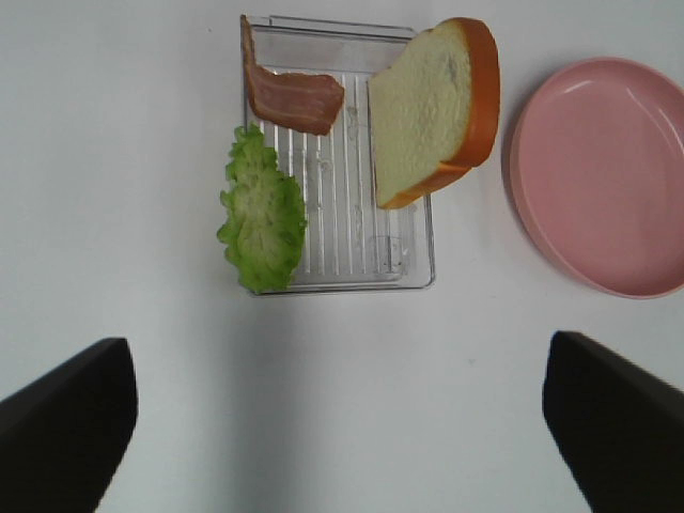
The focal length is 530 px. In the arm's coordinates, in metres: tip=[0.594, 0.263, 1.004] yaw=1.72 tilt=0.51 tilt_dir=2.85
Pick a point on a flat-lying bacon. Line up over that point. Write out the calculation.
Flat-lying bacon: at (302, 102)
Going straight down, the gripper lands at: (244, 310)
Gap right in the picture ≈ 0.040 m
Gap up in the picture ≈ 0.162 m
Picture right, in the arm's axes = (cos(yaw), sin(yaw)) = (cos(1.72), sin(1.72)) = (-0.149, 0.989)
Picture up, in the arm's axes = (-sin(yaw), cos(yaw)) = (-0.989, -0.149)
Move = gap right × picture right + gap up × picture up = 0.040 × (-0.149, 0.989) + 0.162 × (-0.989, -0.149) = (-0.166, 0.015) m
Target = tip + move = (0.594, 0.263) + (-0.166, 0.015) = (0.428, 0.278) m
Distance to move = √((-0.166)² + 0.015²) = 0.167 m
Lined up before the move (within 0.02 m)? 0.167 ≥ 0.02, so no
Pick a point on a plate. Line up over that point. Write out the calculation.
Plate: at (596, 149)
Going straight down, the gripper lands at: (244, 310)
Gap right in the picture ≈ 0.304 m
Gap up in the picture ≈ 0.143 m
Picture right, in the arm's axes = (cos(yaw), sin(yaw)) = (cos(1.72), sin(1.72)) = (-0.149, 0.989)
Picture up, in the arm's axes = (-sin(yaw), cos(yaw)) = (-0.989, -0.149)
Move = gap right × picture right + gap up × picture up = 0.304 × (-0.149, 0.989) + 0.143 × (-0.989, -0.149) = (-0.187, 0.279) m
Target = tip + move = (0.594, 0.263) + (-0.187, 0.279) = (0.407, 0.542) m
Distance to move = √((-0.187)² + 0.279²) = 0.336 m
Lined up before the move (within 0.02 m)? 0.336 ≥ 0.02, so no
